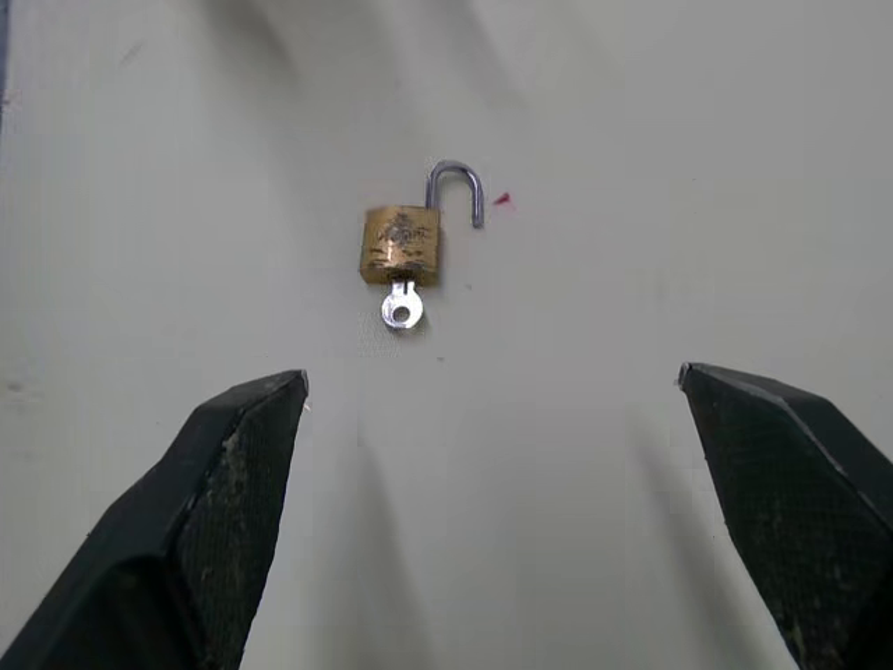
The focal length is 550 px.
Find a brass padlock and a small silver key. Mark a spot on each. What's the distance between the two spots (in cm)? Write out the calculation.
Brass padlock: pixel (402, 246), depth ≈ 16.4 cm
Small silver key: pixel (402, 304), depth ≈ 16.5 cm
Gap across the image ≈ 1.7 cm
Depth gap = 16.5 − 16.4 = 0.1 cm
Straight-line distance = √(gap across the image² + depth gap²) = √(1.7² + 0.1²) = 1.7 cm
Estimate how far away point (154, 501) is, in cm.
6.1
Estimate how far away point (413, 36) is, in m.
0.211
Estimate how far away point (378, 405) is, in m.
0.155
